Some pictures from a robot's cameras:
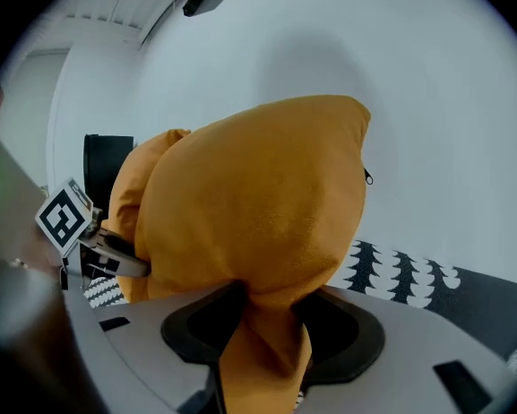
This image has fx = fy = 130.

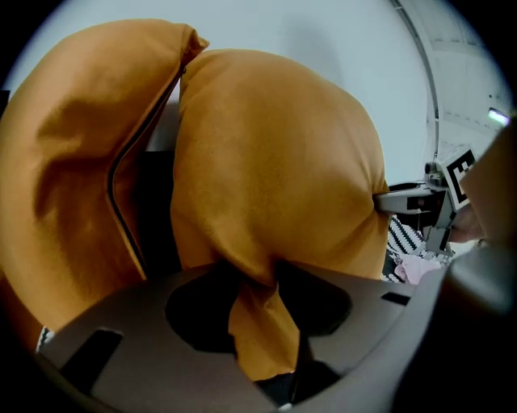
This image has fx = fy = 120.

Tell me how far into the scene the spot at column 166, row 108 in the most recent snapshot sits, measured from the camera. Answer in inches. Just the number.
6.5
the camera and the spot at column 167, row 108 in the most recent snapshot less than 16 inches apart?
Yep.
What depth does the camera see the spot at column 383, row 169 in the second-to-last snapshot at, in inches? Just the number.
6.0
